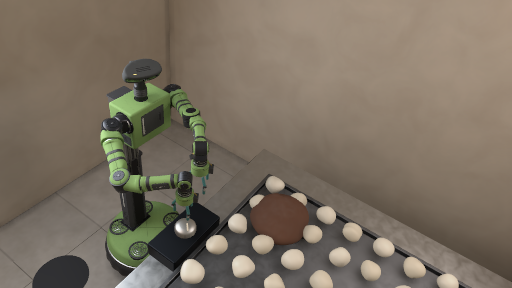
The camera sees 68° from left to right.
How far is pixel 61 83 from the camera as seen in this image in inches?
106.49

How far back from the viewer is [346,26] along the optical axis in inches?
97.13

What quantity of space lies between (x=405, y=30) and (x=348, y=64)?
433mm

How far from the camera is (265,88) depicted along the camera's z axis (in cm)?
310.6

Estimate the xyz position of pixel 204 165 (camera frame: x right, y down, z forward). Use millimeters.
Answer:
(-231, 97, 1718)

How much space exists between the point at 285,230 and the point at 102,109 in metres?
1.97

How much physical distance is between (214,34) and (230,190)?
4.705 feet

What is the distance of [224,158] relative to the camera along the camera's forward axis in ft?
12.10

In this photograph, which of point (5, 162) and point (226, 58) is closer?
point (5, 162)

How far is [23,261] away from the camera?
2654 millimetres

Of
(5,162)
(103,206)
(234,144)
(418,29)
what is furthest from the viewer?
(234,144)

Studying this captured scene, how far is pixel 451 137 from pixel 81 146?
2.77 metres

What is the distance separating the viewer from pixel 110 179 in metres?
1.64

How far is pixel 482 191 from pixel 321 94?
1253 mm

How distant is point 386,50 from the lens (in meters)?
2.40

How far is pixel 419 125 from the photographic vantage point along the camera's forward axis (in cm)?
252.6

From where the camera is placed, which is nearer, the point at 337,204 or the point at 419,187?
the point at 337,204

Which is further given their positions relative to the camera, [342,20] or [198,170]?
[342,20]

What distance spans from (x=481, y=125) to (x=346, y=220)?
1008 mm

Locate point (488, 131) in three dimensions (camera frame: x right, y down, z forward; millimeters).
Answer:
(1399, -75, 2300)

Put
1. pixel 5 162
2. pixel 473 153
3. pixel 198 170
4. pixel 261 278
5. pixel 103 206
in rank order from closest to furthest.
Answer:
pixel 198 170
pixel 261 278
pixel 473 153
pixel 5 162
pixel 103 206

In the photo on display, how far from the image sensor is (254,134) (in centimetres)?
344.7

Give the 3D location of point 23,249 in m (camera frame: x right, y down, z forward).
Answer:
(-1.655, 0.751, 2.721)
